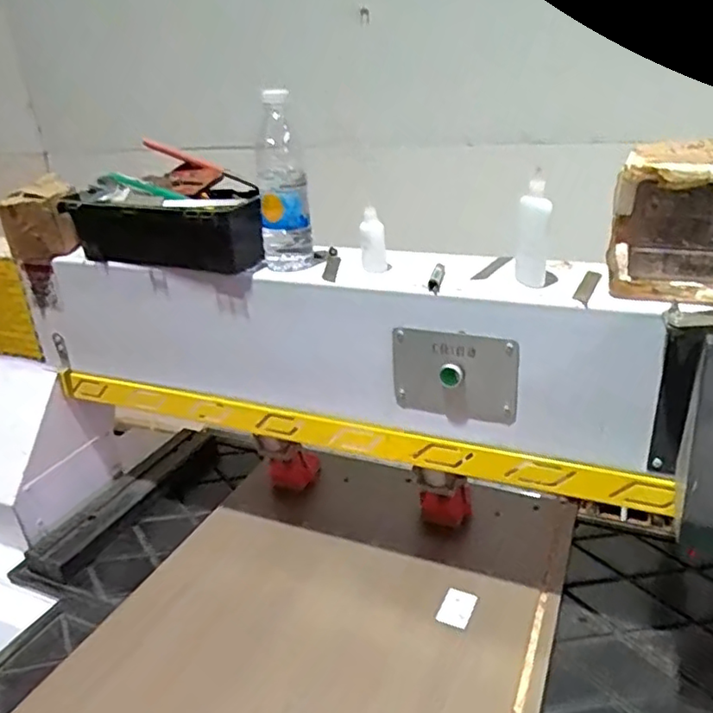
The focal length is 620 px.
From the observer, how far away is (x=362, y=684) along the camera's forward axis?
2.494ft

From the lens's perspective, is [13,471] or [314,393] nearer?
[314,393]

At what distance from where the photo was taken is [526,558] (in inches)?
37.20

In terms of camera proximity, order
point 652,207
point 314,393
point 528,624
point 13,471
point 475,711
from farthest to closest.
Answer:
point 13,471, point 314,393, point 528,624, point 475,711, point 652,207

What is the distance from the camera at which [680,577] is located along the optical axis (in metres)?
0.941

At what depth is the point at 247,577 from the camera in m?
0.933

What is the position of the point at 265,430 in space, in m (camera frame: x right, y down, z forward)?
(-0.130, 0.106, 0.890)

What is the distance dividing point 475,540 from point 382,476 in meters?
0.210

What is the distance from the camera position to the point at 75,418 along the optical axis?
1.072 m

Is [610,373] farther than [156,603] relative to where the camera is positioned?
No

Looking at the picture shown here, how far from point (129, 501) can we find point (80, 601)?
0.200 m

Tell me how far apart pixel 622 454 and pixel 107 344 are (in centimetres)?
76.9

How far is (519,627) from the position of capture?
82.3cm

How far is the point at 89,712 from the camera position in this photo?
735mm

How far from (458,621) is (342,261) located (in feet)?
1.671

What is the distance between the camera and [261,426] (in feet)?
2.915

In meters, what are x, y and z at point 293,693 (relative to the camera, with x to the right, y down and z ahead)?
(-0.078, 0.412, 0.760)

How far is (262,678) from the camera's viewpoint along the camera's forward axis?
785 mm

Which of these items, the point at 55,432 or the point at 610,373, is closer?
the point at 610,373

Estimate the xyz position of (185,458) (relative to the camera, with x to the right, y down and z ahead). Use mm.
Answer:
(-341, 203, 1236)

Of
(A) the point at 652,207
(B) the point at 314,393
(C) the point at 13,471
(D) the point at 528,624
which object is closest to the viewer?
(A) the point at 652,207

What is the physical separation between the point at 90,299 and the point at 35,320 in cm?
15.5

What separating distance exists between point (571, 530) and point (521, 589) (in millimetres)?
170
